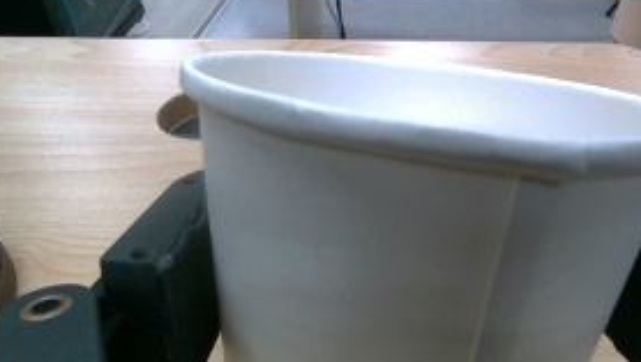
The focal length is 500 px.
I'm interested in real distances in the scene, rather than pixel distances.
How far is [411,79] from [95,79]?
0.723 feet

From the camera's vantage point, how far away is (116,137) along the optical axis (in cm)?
23.7

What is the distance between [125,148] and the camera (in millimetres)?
230

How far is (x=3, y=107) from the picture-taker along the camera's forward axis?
26.3cm

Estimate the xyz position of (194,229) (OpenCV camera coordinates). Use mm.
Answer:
(-18, 7, 76)

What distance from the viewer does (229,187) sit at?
64mm

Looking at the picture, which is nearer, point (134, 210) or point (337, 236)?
point (337, 236)

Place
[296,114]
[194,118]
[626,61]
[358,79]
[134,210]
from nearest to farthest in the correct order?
[296,114]
[358,79]
[134,210]
[194,118]
[626,61]

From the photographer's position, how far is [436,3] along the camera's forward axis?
2.131 m

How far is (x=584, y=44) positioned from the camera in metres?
0.299

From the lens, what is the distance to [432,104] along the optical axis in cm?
11.8

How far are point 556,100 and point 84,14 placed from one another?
1680mm

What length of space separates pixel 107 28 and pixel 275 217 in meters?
1.848

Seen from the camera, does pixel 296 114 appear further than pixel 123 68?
No

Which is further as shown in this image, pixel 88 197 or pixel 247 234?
pixel 88 197

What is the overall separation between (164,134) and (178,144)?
0.47 inches

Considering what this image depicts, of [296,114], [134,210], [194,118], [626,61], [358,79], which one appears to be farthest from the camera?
[626,61]

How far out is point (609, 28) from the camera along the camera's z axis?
6.192 ft

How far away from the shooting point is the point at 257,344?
0.071 meters

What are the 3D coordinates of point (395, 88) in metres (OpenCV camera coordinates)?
(0.018, -0.022, 0.117)

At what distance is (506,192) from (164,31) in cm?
207.0

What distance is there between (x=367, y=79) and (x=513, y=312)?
0.232ft

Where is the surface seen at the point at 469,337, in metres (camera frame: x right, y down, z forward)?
(0.017, 0.018, 0.057)
